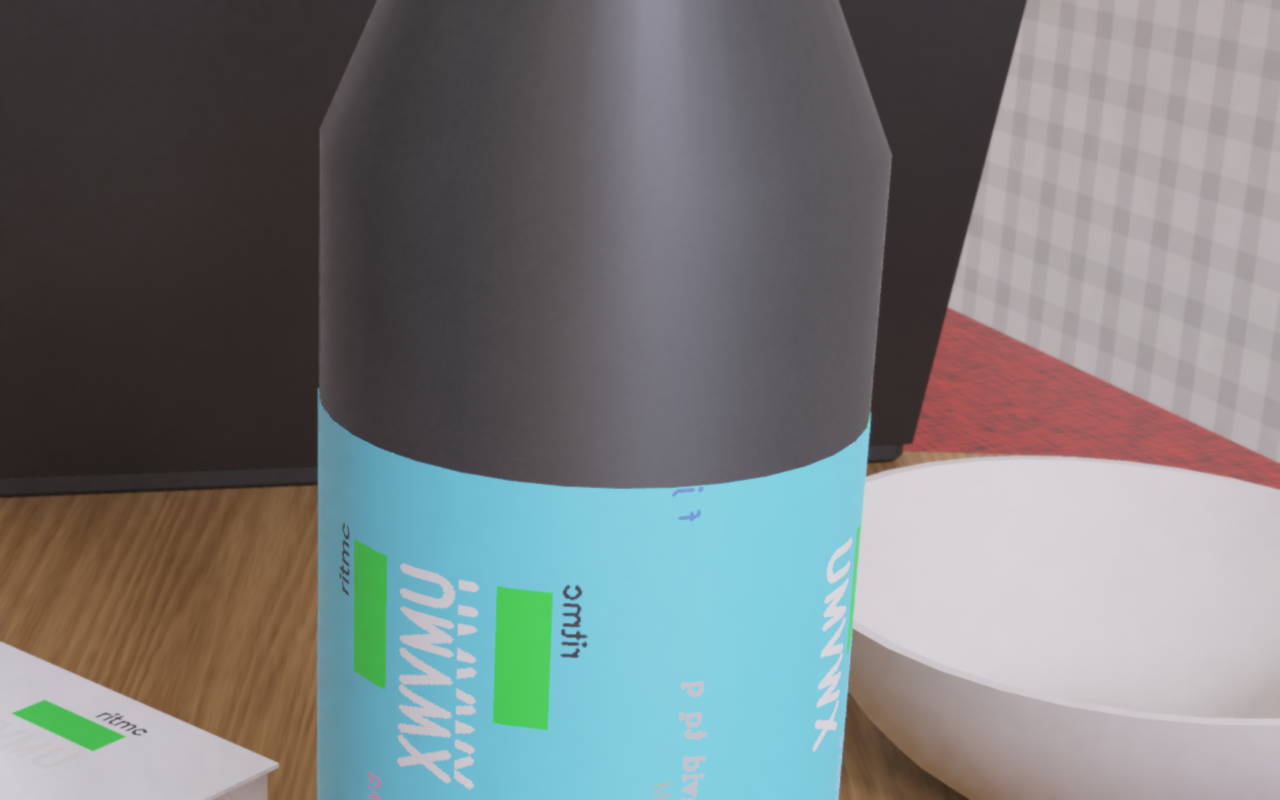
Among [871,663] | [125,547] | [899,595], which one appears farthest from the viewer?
[125,547]

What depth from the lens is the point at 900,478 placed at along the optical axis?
565mm

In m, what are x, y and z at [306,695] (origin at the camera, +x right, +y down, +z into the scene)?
(-0.084, 0.075, 0.543)

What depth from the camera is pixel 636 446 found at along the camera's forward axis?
0.261 metres

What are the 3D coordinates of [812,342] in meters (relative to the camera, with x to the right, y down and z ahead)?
(0.022, -0.007, 0.268)

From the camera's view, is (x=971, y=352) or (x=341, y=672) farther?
(x=971, y=352)

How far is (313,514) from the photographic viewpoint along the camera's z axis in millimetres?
663

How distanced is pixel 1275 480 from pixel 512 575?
1.744 feet

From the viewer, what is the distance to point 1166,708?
550 millimetres

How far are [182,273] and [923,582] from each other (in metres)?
0.233

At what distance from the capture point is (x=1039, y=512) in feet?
1.904

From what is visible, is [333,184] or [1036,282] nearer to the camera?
[333,184]

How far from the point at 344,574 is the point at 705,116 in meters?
0.079

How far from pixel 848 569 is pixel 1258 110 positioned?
2.296ft

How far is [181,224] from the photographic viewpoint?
2.027ft

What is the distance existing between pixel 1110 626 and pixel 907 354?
0.160 meters

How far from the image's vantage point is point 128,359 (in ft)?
2.107

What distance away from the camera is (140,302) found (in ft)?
2.070

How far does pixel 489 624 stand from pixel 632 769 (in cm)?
2.7

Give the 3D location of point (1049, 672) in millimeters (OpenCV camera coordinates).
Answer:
(107, 71, 563)

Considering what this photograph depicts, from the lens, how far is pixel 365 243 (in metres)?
0.267

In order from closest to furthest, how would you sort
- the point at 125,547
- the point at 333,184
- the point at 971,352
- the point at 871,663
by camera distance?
the point at 333,184 < the point at 871,663 < the point at 125,547 < the point at 971,352
